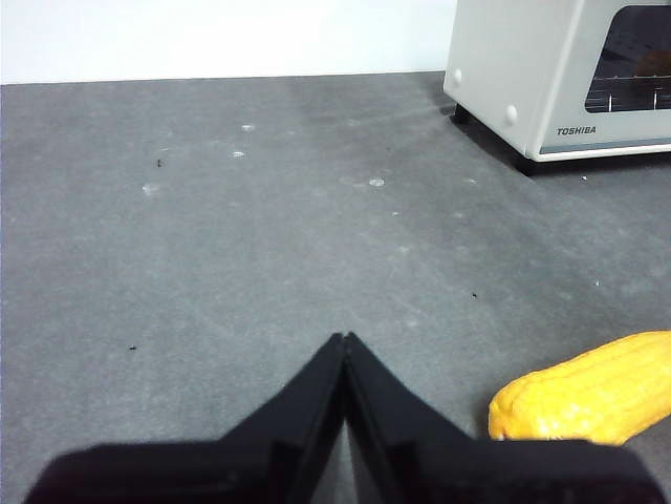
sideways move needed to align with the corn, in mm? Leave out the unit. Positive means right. +115
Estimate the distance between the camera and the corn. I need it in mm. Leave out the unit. 212
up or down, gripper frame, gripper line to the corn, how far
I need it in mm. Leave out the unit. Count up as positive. -62
